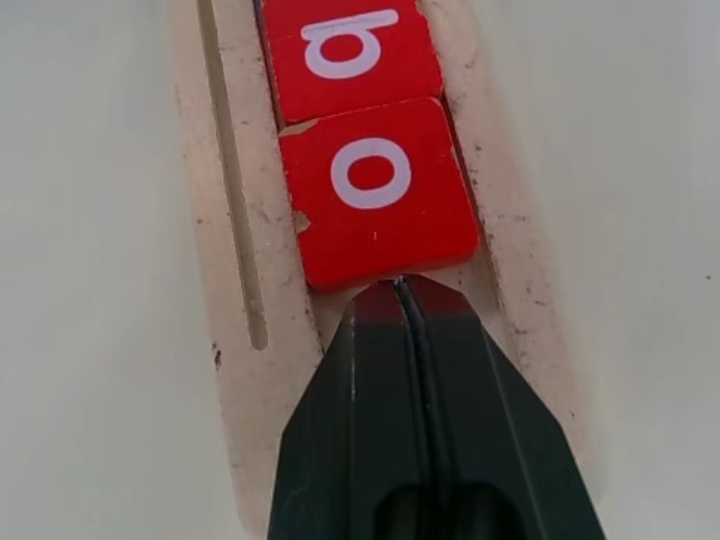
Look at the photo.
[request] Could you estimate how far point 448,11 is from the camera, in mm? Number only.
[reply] 119
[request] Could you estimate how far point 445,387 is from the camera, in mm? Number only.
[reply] 65
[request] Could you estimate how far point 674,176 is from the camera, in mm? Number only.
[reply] 121
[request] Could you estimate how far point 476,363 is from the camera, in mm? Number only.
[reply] 69
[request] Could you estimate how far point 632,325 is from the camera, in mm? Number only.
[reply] 114
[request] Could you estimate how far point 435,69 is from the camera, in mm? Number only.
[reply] 108
